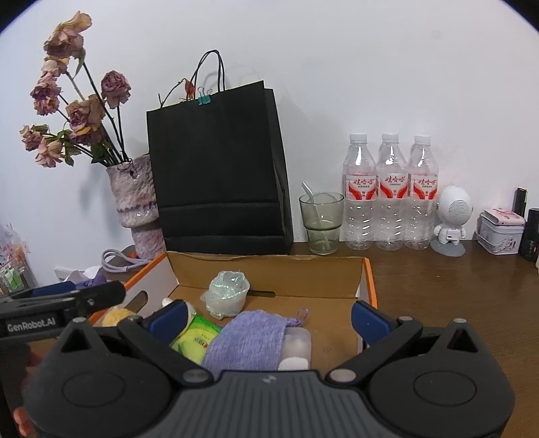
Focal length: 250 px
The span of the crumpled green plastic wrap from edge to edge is 5.6 centimetres.
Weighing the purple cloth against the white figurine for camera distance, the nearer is the purple cloth.
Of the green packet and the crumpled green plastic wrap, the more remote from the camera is the crumpled green plastic wrap.
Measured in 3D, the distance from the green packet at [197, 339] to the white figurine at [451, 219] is 47.1 centimetres.
